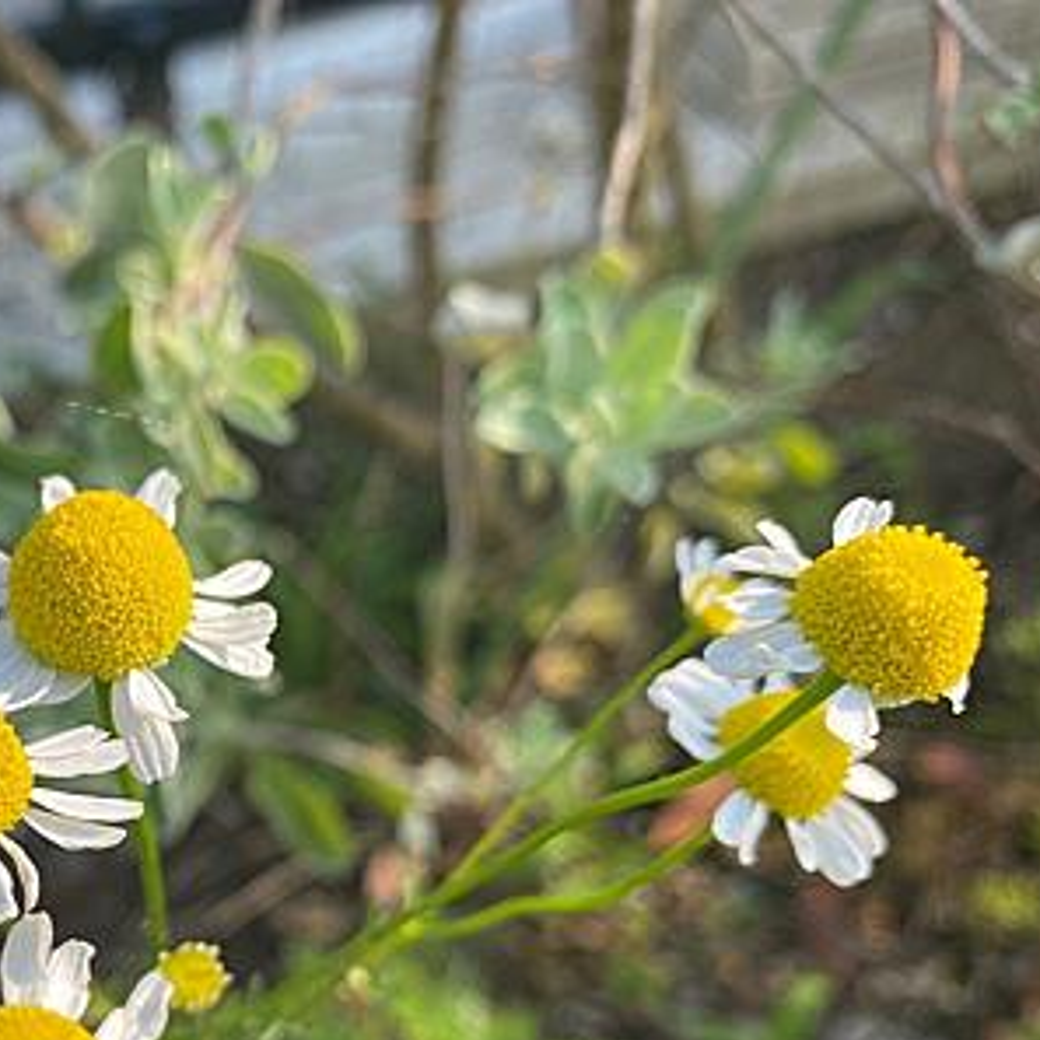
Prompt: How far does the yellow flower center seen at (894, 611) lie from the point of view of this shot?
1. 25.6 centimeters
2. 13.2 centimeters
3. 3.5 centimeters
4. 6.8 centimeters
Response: 2.

